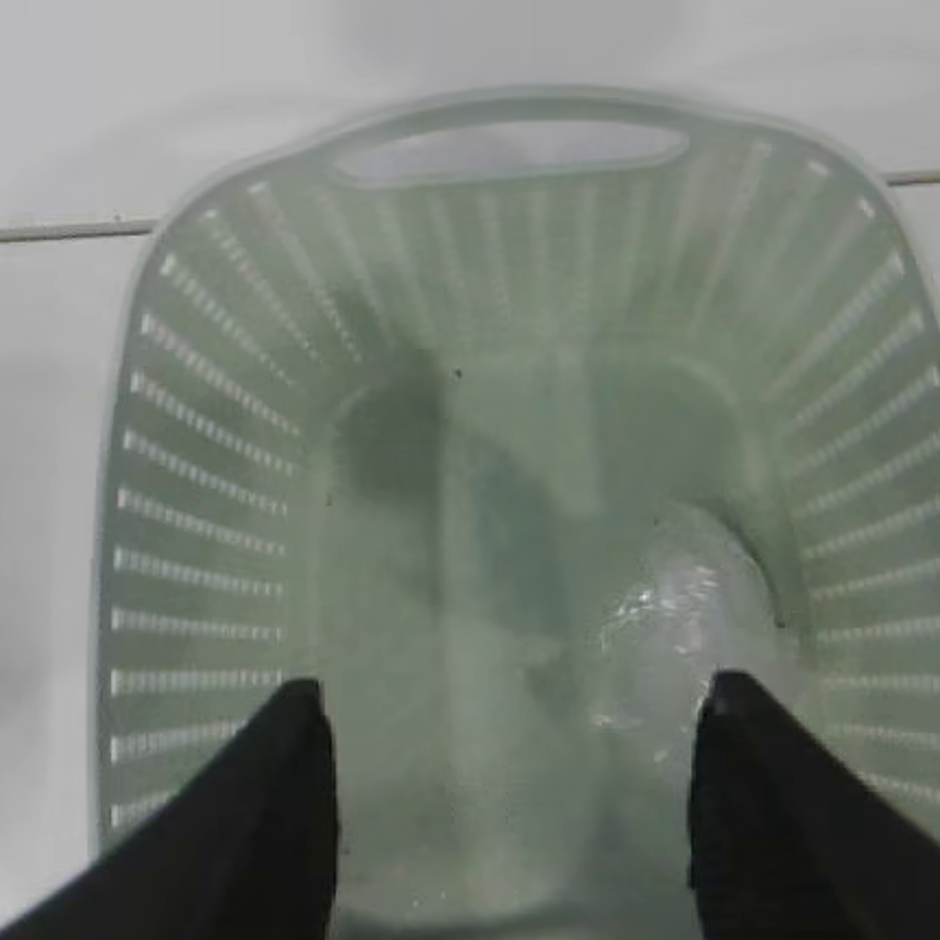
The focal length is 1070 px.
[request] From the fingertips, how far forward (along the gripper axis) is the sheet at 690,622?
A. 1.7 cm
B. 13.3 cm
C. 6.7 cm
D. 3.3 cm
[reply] B. 13.3 cm
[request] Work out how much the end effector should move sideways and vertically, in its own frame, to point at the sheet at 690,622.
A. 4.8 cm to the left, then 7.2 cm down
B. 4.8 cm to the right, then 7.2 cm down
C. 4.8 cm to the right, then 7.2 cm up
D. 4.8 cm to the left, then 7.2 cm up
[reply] B. 4.8 cm to the right, then 7.2 cm down
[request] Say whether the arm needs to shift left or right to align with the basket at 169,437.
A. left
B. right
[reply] A. left
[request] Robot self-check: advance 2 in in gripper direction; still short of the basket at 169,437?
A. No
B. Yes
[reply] B. Yes
